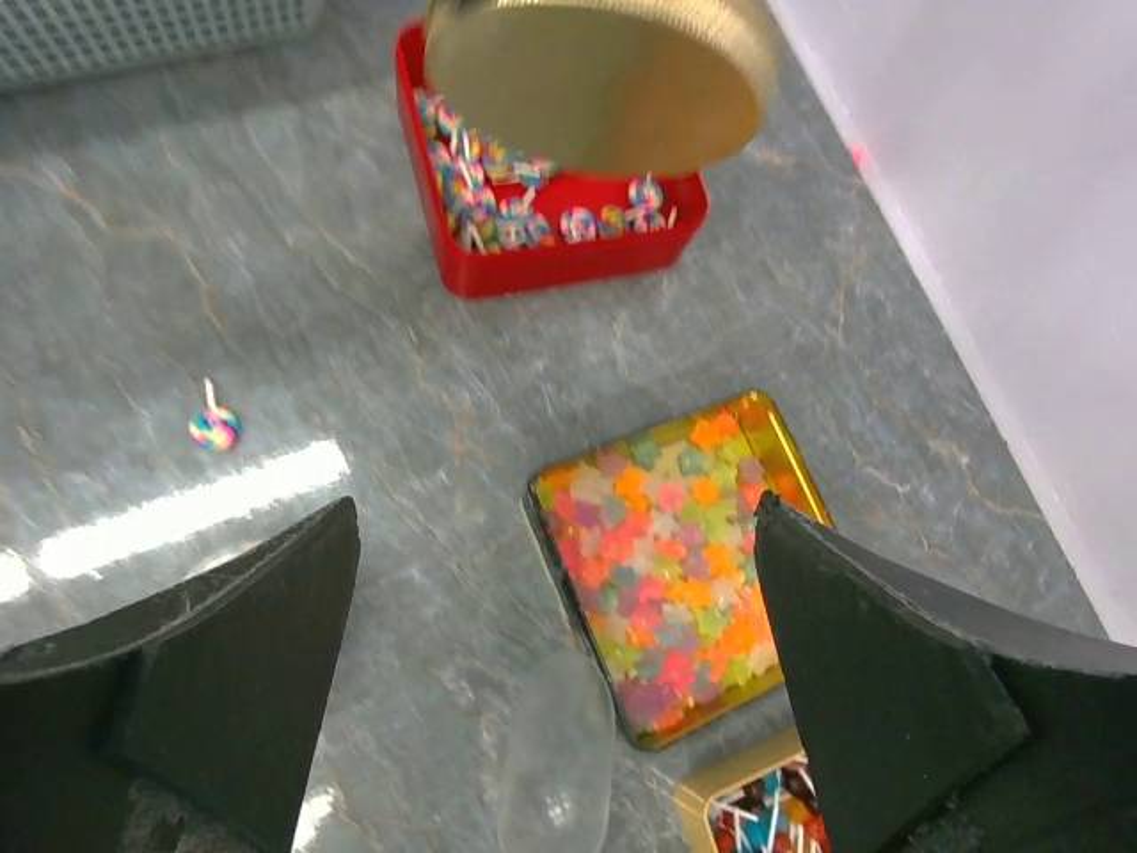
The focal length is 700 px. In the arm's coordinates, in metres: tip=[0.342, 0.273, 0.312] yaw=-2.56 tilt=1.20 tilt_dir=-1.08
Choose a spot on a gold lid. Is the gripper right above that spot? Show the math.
Gold lid: at (610, 87)
Where the gripper would land: (449, 612)
Gap right in the picture ≈ 0.006 m
Gap up in the picture ≈ 0.093 m
Picture right, in the arm's axes = (cos(yaw), sin(yaw)) = (cos(-2.56), sin(-2.56)) = (-0.836, -0.549)
Picture up, in the arm's axes = (-sin(yaw), cos(yaw)) = (0.549, -0.836)
Move = gap right * picture right + gap up * picture up = 0.006 * (-0.836, -0.549) + 0.093 * (0.549, -0.836) = (0.046, -0.081) m
Target = tip + move = (0.342, 0.273) + (0.046, -0.081) = (0.388, 0.192) m
Length of the move = sqrt(0.046^2 + (-0.081)^2) = 0.093 m
Lined up (within 0.02 m)? 0.093 >= 0.02, so no
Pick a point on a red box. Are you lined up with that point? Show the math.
Red box: at (475, 276)
Where the gripper would land: (449, 612)
Gap right in the picture ≈ 0.004 m
Gap up in the picture ≈ 0.209 m
Picture right, in the arm's axes = (cos(yaw), sin(yaw)) = (cos(-2.56), sin(-2.56)) = (-0.836, -0.549)
Picture up, in the arm's axes = (-sin(yaw), cos(yaw)) = (0.549, -0.836)
Move = gap right * picture right + gap up * picture up = 0.004 * (-0.836, -0.549) + 0.209 * (0.549, -0.836) = (0.111, -0.177) m
Target = tip + move = (0.342, 0.273) + (0.111, -0.177) = (0.453, 0.096) m
Length of the move = sqrt(0.111^2 + (-0.177)^2) = 0.209 m
Lined up (within 0.02 m)? 0.209 >= 0.02, so no
